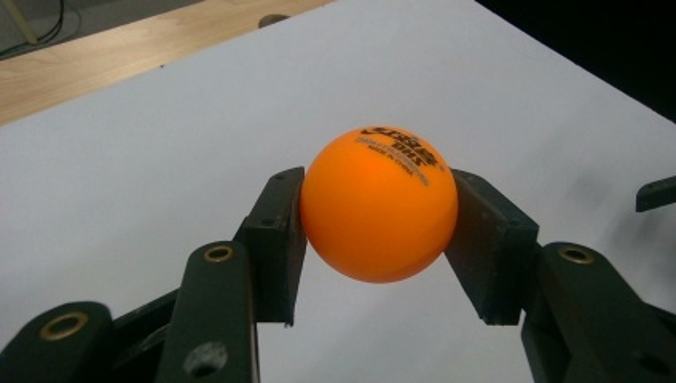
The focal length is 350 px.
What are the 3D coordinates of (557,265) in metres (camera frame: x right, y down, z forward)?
(0.043, 0.014, 0.067)

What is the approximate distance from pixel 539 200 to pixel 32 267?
37.5 centimetres

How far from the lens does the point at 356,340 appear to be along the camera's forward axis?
21.5 cm

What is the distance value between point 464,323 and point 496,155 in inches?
6.39

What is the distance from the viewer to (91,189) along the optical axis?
0.795ft

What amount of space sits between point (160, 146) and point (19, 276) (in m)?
0.12

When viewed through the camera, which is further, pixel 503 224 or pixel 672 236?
pixel 672 236

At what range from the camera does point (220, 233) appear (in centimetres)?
23.9

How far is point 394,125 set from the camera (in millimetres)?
319

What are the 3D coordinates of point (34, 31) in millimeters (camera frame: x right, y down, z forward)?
(-1087, -574, 1231)

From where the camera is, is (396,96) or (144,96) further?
(396,96)

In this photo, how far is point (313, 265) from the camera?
0.777ft

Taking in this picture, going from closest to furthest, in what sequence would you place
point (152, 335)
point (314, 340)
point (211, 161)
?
1. point (152, 335)
2. point (314, 340)
3. point (211, 161)

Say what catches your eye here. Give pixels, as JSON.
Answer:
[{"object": "orange ball", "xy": [378, 208]}]

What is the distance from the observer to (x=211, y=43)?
0.37 metres

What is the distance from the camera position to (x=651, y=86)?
18.01 inches

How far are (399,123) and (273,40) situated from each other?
158 mm

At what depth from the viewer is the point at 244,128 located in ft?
0.95
